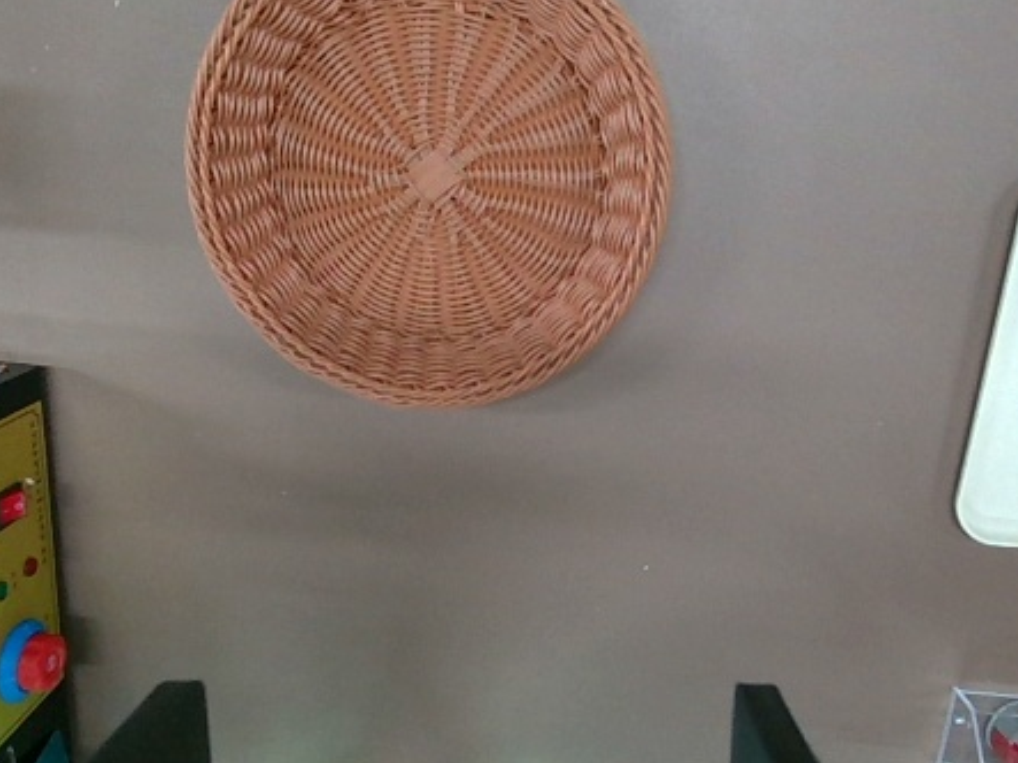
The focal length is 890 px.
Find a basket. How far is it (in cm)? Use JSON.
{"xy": [428, 145], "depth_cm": 57.4}
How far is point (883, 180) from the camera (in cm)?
58.1
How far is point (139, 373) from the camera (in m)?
0.64
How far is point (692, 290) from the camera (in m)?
0.61
